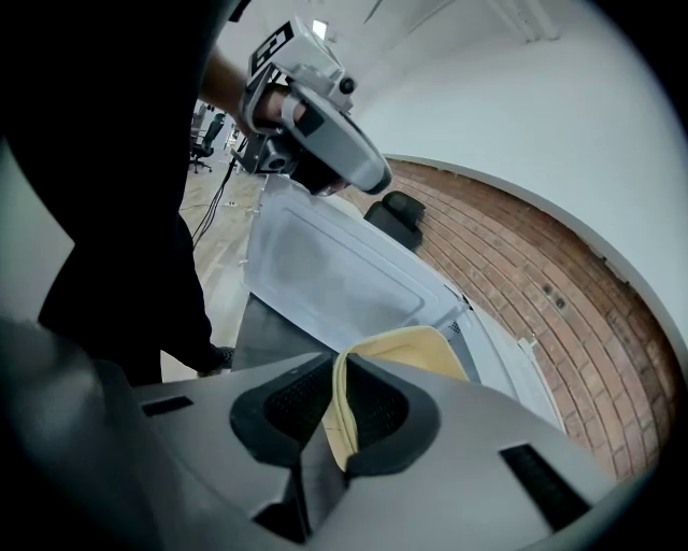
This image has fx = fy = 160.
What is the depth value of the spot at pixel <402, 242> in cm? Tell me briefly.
The spot at pixel <402, 242> is at a depth of 97.7 cm.

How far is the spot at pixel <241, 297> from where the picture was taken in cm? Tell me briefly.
The distance between the lens and the spot at pixel <241, 297> is 103.1 cm.

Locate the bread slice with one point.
I don't see a bread slice.

